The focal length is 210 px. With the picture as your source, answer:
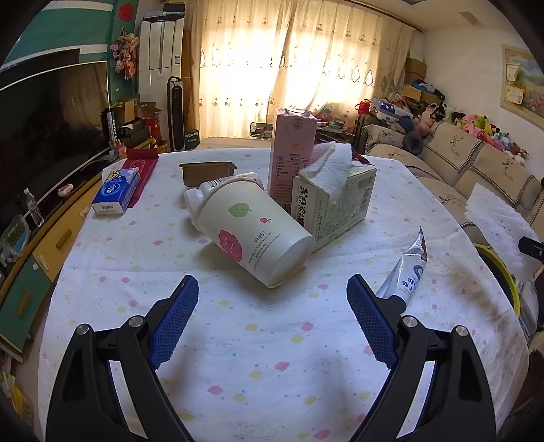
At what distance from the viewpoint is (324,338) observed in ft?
0.446

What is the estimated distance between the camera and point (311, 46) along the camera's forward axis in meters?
1.815

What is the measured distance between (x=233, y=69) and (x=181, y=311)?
9.064ft

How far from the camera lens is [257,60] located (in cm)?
196.7

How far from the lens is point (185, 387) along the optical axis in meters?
0.097

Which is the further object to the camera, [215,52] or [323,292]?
[215,52]

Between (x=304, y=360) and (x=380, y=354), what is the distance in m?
0.074

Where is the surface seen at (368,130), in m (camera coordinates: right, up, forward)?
(1.037, 0.990, 1.887)

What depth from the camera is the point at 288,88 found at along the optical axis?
7.298 ft

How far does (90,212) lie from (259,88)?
2595mm

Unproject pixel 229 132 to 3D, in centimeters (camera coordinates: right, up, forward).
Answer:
(-53.2, 119.9, 250.7)

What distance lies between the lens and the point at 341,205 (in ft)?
0.649

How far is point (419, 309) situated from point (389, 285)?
1.89 inches

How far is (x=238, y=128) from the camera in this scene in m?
2.492

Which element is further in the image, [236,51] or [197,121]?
[197,121]

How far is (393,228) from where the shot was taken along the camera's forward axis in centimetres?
24.9

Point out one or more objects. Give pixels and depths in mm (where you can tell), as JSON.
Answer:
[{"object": "floral tablecloth", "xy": [258, 340], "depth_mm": 132}, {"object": "blue tissue pack", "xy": [116, 192], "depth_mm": 216}, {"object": "TV", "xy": [44, 129]}, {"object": "crumpled toothpaste tube", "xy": [408, 269], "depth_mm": 161}, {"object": "cream tumbler", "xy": [252, 231], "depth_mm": 148}, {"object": "tissue box", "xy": [335, 201], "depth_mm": 172}]

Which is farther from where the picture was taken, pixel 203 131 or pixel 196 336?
pixel 203 131
